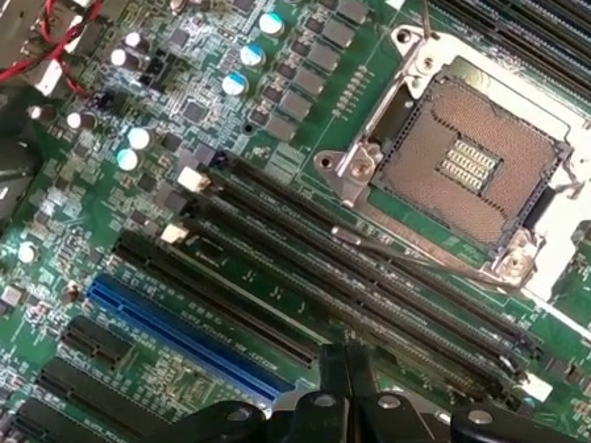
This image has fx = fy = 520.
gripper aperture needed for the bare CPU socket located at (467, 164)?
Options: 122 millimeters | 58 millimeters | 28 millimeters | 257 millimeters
58 millimeters
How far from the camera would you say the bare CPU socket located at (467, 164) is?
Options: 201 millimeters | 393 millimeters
201 millimeters
